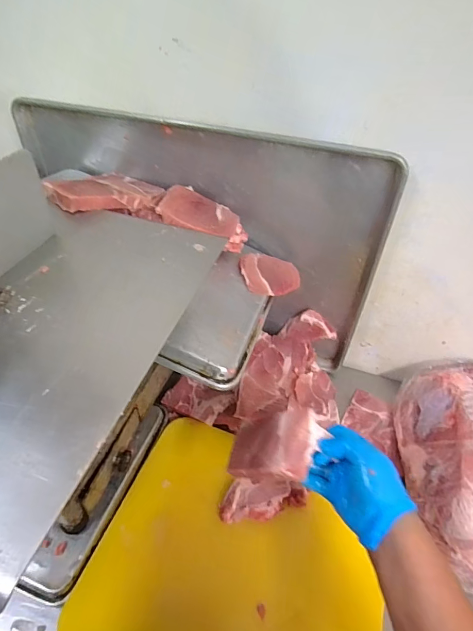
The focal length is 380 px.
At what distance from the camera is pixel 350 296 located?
0.701 metres

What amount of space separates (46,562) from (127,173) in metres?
0.626

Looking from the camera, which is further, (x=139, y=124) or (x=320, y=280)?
(x=320, y=280)

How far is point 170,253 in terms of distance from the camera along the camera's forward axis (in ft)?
1.515

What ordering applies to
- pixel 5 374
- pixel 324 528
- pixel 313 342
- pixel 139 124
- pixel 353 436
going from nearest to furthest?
pixel 5 374 < pixel 353 436 < pixel 324 528 < pixel 139 124 < pixel 313 342

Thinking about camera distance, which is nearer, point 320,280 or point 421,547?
point 421,547

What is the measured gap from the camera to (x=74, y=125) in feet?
2.137

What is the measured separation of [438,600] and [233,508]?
300 mm

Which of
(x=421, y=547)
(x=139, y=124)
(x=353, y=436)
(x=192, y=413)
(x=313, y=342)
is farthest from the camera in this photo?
(x=313, y=342)

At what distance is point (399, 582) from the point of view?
359mm

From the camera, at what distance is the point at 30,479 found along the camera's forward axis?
261 millimetres

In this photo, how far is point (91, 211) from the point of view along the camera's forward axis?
523 millimetres

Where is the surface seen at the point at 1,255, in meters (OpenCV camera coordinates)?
(-0.256, -0.065, 0.414)

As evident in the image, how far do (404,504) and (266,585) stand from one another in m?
0.246

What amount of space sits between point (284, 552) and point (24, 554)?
39.9cm

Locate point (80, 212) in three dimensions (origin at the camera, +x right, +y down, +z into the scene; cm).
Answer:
(-21.3, -14.1, 51.7)

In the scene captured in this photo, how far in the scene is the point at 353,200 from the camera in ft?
1.958

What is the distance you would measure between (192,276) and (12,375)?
20.4 cm

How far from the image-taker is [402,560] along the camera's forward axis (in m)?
0.363

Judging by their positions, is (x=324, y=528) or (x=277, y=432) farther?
(x=324, y=528)

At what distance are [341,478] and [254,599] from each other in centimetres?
22.5

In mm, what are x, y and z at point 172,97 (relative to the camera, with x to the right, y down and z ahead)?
(-97, -331, 577)

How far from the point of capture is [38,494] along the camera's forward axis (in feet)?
0.831
